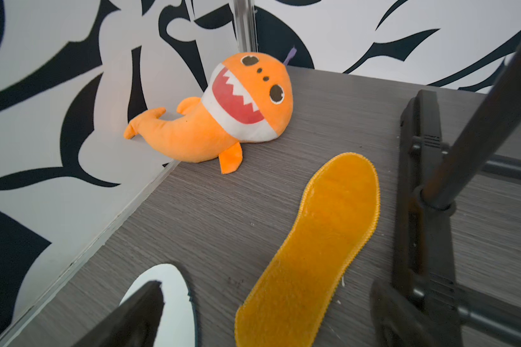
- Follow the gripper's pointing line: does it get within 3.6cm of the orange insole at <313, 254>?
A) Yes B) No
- B)
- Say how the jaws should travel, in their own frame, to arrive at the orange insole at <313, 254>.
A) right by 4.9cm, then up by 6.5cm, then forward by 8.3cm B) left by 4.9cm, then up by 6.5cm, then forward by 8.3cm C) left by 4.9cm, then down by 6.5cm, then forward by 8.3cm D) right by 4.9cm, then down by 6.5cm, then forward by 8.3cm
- D)
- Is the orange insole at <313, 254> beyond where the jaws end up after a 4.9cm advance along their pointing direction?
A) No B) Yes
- B)
